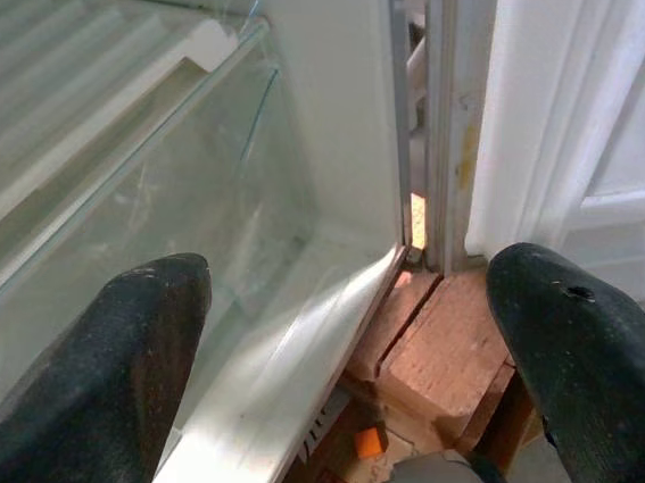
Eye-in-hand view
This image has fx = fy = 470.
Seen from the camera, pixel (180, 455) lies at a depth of 0.348 meters.
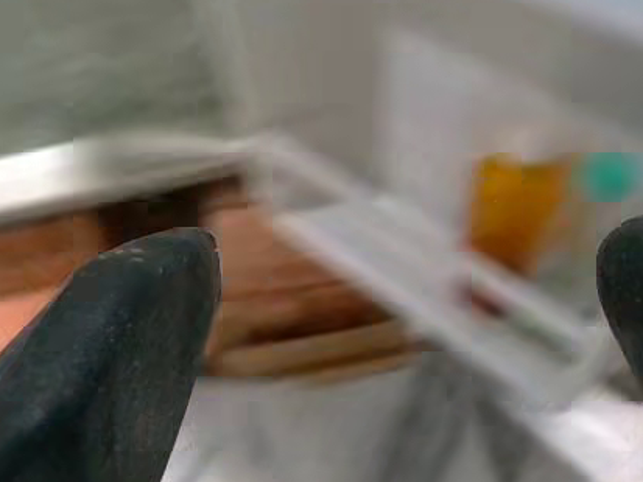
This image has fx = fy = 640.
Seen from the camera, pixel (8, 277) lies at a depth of 0.889 meters.
